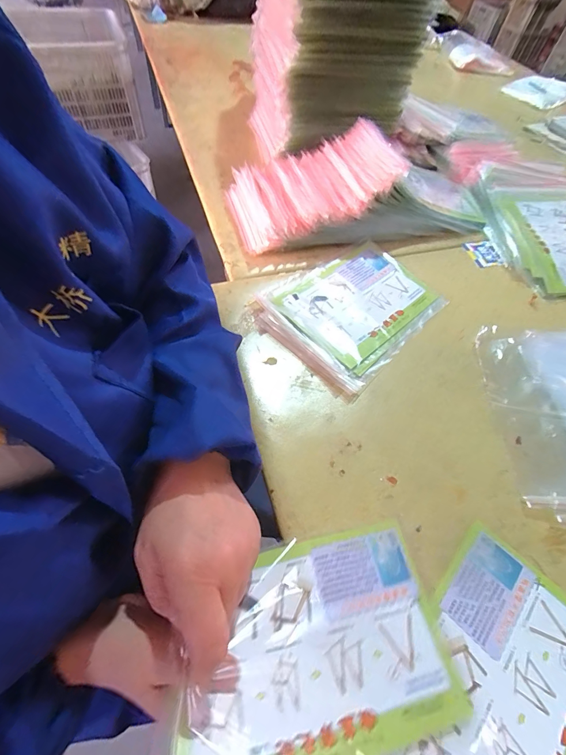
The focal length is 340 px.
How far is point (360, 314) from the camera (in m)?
0.467
